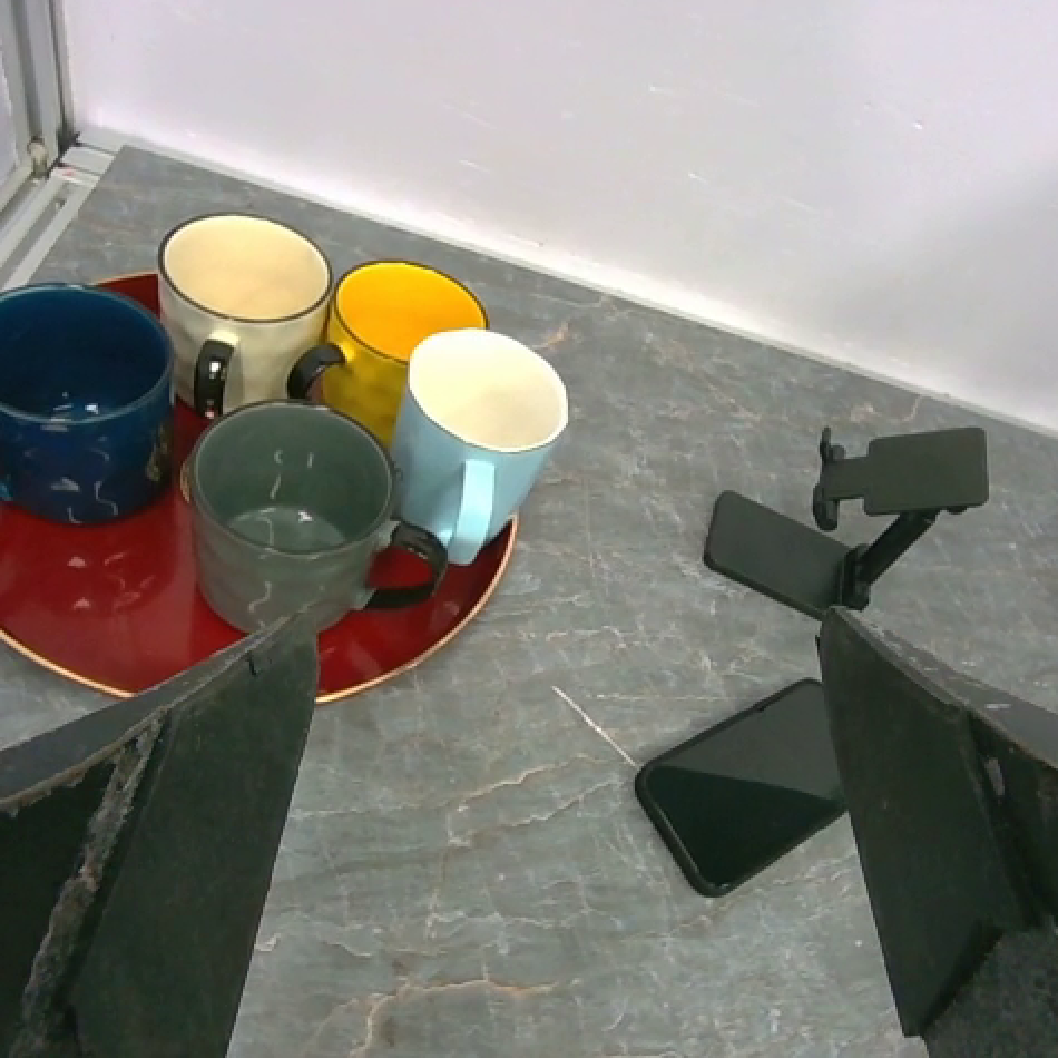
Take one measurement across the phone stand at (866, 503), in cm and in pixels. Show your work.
True size ≈ 17.2 cm
Edge pixels: (741, 583), (982, 431)
Size in pixels = √((982 − 741)² + (583 − 431)²) = 285 px
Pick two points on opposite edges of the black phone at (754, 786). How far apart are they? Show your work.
True size ≈ 7.4 cm
Edge pixels: (720, 724), (789, 849)
Size in pixels = √((789 − 720)² + (849 − 724)²) = 143 px
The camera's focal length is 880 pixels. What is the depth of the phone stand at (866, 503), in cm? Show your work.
Distance = focal length × true size ÷ size in pixels = 880 × 17.2 ÷ 285 = 53.1 cm
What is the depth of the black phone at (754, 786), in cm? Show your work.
Distance = focal length × true size ÷ size in pixels = 880 × 7.4 ÷ 143 = 45.5 cm
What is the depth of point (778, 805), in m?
0.47
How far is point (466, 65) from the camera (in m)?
0.61
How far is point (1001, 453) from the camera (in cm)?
78.1
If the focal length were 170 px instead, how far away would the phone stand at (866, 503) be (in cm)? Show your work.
Distance = focal length × true size ÷ size in pixels = 170 × 17.2 ÷ 285 = 10.3 cm
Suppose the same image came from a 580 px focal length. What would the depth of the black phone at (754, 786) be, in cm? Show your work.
Distance = focal length × true size ÷ size in pixels = 580 × 7.4 ÷ 143 = 30.0 cm
